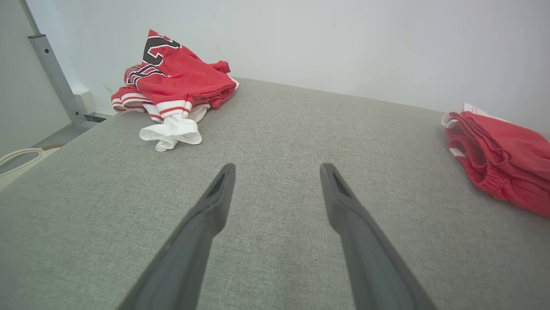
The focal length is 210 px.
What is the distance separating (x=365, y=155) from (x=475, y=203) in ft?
0.406

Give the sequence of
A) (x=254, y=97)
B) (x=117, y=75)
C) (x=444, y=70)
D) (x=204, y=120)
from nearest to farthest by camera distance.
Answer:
(x=204, y=120), (x=254, y=97), (x=444, y=70), (x=117, y=75)

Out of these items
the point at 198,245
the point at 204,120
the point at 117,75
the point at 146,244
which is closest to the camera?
the point at 198,245

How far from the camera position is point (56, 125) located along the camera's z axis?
68.1 centimetres

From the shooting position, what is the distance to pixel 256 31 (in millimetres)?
564

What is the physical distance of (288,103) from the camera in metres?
0.363

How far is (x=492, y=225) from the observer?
0.195 metres

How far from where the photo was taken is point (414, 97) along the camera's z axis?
58.1 centimetres

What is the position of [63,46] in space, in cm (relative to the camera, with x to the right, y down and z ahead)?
(-75.6, -41.5, 68.4)

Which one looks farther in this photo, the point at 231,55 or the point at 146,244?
the point at 231,55

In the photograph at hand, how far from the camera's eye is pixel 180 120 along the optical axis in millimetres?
252

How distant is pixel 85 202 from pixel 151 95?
0.147 metres

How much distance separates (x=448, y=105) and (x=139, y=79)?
0.745 metres

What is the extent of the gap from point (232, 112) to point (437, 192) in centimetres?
28.6

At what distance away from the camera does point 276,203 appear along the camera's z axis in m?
0.202

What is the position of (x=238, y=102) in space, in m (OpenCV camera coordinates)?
(-0.063, -0.104, 0.354)

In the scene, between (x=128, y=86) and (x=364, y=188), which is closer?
(x=364, y=188)

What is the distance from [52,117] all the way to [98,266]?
0.841m

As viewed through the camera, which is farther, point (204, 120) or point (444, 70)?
point (444, 70)

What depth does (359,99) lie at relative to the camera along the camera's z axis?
414 millimetres

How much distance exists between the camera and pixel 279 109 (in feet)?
1.113

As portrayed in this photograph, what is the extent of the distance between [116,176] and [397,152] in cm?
33.5

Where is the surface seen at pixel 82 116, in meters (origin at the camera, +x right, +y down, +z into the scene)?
(-0.732, -0.177, 0.749)
